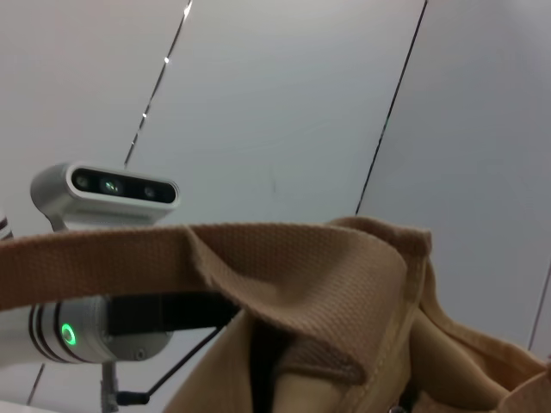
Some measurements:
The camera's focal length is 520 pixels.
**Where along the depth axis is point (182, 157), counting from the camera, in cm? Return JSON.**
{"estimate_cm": 84.5}

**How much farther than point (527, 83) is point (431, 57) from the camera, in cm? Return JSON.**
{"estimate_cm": 20.3}

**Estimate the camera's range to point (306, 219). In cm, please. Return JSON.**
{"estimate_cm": 93.7}

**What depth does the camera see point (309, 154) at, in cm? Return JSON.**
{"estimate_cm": 93.4}

